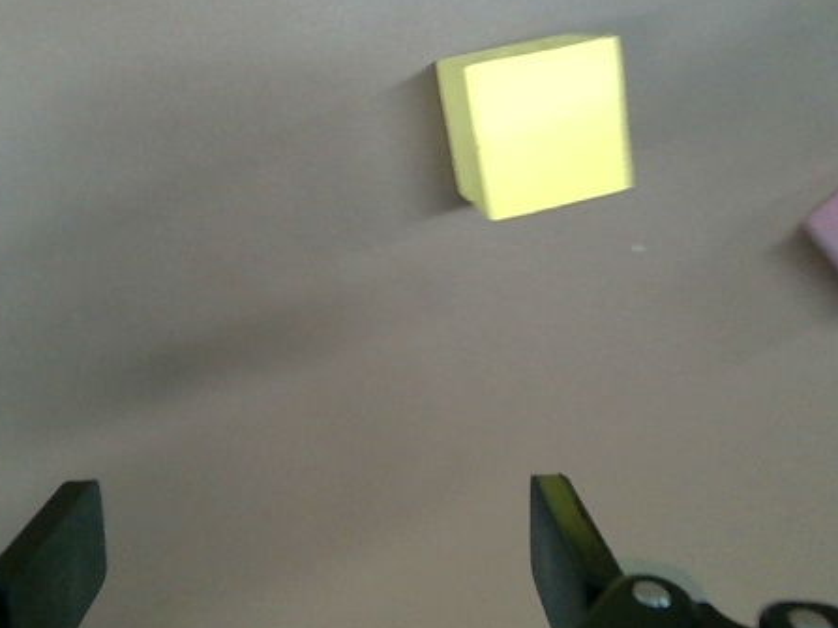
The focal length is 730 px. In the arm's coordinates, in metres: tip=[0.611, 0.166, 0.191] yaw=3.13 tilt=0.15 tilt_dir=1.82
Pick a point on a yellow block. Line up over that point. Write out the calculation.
Yellow block: pixel (535, 111)
Going straight down, the gripper lands at: (323, 240)
Offset right in the picture ≈ 0.083 m
Offset up in the picture ≈ 0.067 m
Picture right, in the arm's axes = (cos(yaw), sin(yaw)) = (cos(3.13), sin(3.13)) = (-1.000, 0.012)
Picture up, in the arm's axes = (-sin(yaw), cos(yaw)) = (-0.012, -1.000)
Move = offset right × picture right + offset up × picture up = 0.083 × (-1.000, 0.012) + 0.067 × (-0.012, -1.000) = (-0.084, -0.066) m
Target = tip + move = (0.611, 0.166) + (-0.084, -0.066) = (0.527, 0.100) m
Distance to move = √((-0.084)² + (-0.066)²) = 0.107 m
Lined up before moving (within 0.02 m)? 0.107 ≥ 0.02, so no
